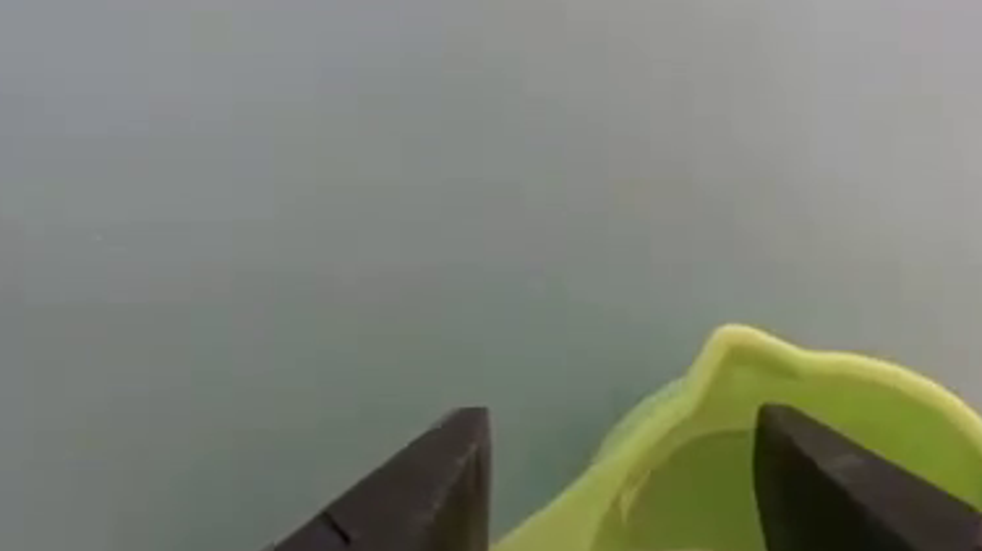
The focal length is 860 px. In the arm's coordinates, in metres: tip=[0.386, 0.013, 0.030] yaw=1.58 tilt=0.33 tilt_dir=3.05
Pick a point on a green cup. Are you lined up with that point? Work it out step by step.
Green cup: pixel (688, 510)
Going straight down, the gripper lands at: (617, 412)
Error right in the picture ≈ 0.010 m
Error up in the picture ≈ -0.014 m
Picture right, in the arm's axes = (cos(yaw), sin(yaw)) = (cos(1.58), sin(1.58)) = (-0.009, 1.000)
Picture up, in the arm's axes = (-sin(yaw), cos(yaw)) = (-1.000, -0.009)
Move = error right × picture right + error up × picture up = 0.010 × (-0.009, 1.000) + (-0.014) × (-1.000, -0.009) = (0.014, 0.010) m
New position = tip + move = (0.386, 0.013) + (0.014, 0.010) = (0.400, 0.023) m
Distance to move = √(0.014² + 0.010²) = 0.017 m
Lined up (within 0.02 m)? 0.017 < 0.02, so yes
